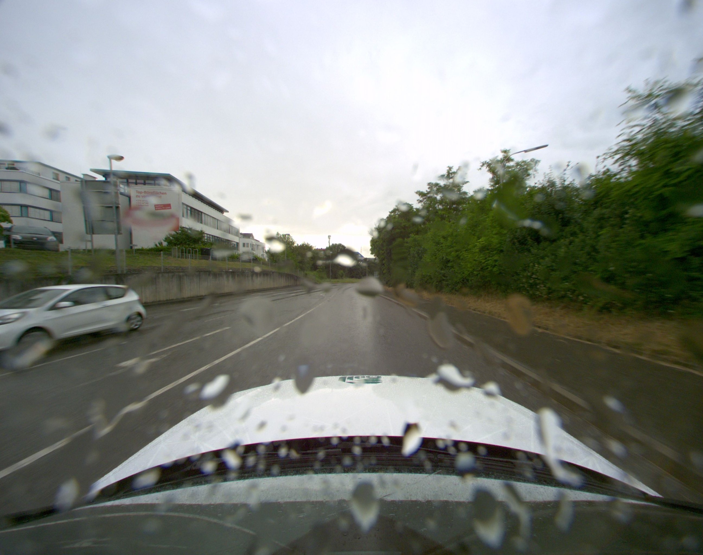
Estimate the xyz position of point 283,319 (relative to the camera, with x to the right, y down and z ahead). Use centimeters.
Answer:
(-274, 163, 989)

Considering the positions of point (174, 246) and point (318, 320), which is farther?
point (174, 246)

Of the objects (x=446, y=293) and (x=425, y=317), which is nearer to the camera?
(x=425, y=317)

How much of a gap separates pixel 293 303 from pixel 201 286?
9.29 meters

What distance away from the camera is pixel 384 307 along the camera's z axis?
13.5 metres

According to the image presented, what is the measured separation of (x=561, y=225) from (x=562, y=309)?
3.38 m

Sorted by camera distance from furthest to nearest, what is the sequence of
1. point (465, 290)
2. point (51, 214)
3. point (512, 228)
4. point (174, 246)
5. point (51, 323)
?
1. point (51, 214)
2. point (174, 246)
3. point (465, 290)
4. point (512, 228)
5. point (51, 323)

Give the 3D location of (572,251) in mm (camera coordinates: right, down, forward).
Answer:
(5900, -664, 7183)

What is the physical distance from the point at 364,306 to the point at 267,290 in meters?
20.3

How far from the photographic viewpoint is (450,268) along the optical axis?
16414 millimetres

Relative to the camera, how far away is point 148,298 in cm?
878

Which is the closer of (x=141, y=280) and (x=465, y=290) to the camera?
(x=465, y=290)

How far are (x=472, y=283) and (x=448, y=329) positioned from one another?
21.6 ft

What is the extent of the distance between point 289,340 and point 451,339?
404cm

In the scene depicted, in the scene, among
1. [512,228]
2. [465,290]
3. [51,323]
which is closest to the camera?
[51,323]

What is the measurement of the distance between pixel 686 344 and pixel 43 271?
64.6ft

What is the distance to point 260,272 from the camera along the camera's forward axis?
30988 millimetres

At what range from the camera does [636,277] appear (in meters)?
5.30

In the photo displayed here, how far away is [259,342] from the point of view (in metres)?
6.33

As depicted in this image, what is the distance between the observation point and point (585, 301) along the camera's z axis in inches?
252

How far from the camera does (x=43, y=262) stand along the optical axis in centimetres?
1207

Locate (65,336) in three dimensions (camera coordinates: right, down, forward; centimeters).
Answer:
(-710, 145, 642)

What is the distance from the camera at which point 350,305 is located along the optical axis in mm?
14721
